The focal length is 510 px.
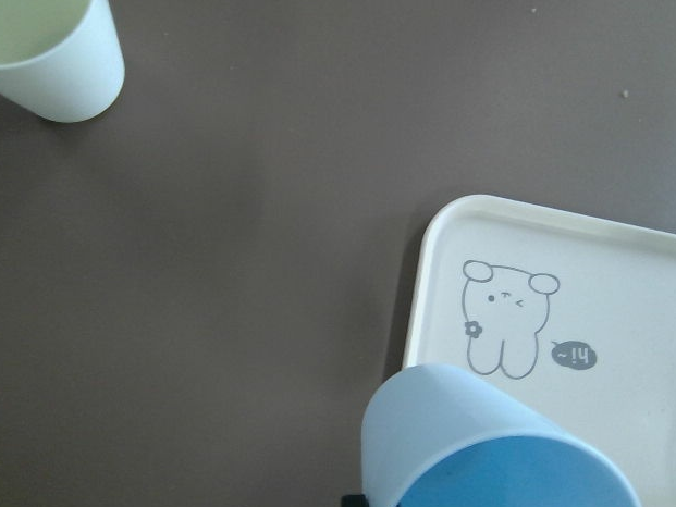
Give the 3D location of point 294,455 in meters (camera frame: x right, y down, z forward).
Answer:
(-0.023, 0.107, 0.268)

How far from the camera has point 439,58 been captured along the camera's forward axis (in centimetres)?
31.1

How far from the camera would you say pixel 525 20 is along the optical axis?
0.324 m

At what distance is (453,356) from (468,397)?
84mm

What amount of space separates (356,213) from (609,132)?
17.3cm

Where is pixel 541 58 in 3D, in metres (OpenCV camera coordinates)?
(0.129, -0.124, 0.322)

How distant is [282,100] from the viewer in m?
0.293

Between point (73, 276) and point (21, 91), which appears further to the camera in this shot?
point (73, 276)

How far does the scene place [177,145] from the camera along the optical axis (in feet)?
0.923

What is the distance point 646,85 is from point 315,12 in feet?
0.719

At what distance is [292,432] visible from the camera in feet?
0.885

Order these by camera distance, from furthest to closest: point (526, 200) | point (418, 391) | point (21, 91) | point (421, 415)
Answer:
point (526, 200), point (21, 91), point (418, 391), point (421, 415)

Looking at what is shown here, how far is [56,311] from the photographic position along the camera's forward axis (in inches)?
10.26

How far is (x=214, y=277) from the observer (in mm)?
274

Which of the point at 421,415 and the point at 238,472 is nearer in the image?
the point at 421,415

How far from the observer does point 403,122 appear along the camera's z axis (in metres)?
0.302

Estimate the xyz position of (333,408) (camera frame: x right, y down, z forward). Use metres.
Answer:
(-0.002, 0.084, 0.274)

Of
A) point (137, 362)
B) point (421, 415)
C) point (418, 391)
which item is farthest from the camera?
point (137, 362)

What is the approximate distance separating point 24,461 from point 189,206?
153mm

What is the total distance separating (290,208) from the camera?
0.285 meters

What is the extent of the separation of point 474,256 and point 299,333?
111mm

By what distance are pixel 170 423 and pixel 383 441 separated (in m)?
0.133
